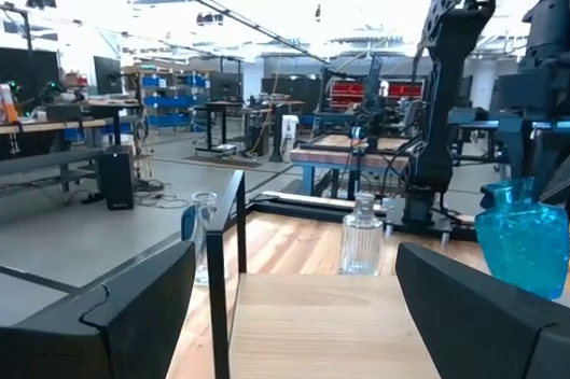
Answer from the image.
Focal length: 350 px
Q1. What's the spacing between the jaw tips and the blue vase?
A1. 0.387 m

